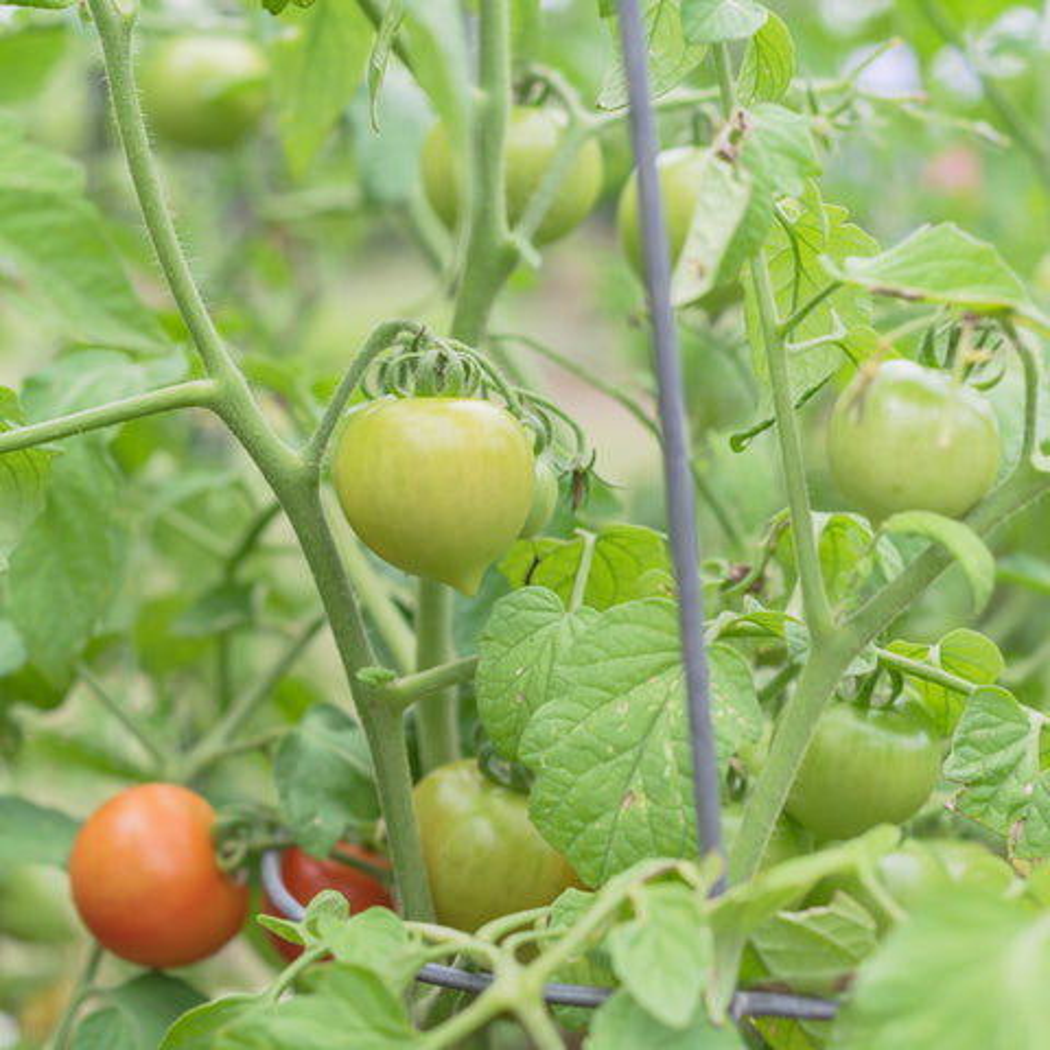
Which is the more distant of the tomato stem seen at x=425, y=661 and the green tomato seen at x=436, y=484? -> The tomato stem
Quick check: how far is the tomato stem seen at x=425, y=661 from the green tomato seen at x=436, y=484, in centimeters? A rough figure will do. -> 15 cm
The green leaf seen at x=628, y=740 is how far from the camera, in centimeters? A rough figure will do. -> 58 cm
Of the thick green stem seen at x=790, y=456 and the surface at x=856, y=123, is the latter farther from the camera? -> Yes
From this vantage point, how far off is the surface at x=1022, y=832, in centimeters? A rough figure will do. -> 60 cm
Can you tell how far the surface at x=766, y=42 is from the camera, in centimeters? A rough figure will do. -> 59 cm
